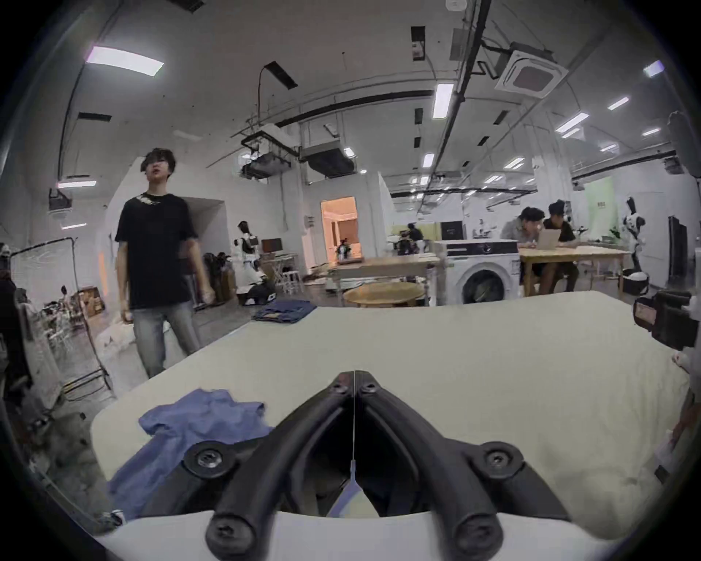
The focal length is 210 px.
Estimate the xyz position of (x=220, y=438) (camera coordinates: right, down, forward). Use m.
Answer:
(-0.236, 0.286, 0.256)

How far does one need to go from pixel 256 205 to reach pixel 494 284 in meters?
5.702

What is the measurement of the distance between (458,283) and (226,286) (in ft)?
14.769

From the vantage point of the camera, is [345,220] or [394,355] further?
[345,220]

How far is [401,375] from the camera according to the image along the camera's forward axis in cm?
46.3

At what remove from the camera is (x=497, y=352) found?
18.35 inches

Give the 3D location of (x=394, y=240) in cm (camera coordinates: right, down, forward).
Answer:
(132.2, -123.9, 617.8)

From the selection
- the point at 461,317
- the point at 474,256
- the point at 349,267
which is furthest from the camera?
the point at 349,267

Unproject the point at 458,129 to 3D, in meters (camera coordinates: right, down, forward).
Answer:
(4.118, -5.841, 5.896)

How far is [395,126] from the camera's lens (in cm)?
598.6

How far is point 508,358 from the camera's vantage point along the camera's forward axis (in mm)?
430

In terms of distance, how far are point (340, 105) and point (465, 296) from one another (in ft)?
13.240

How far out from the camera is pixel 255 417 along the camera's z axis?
0.326m

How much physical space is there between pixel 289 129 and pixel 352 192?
2841 millimetres

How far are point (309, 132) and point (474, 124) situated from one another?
19.885 ft

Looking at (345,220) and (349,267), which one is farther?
(345,220)

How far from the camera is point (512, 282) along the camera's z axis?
3.995ft

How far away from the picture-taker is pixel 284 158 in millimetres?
5271

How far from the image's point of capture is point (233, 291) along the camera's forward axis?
429.5 cm

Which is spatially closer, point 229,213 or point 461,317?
point 461,317

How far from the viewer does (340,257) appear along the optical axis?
11.645 ft

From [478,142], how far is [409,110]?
12.860 ft

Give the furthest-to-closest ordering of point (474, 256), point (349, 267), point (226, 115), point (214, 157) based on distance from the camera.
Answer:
point (214, 157)
point (226, 115)
point (349, 267)
point (474, 256)
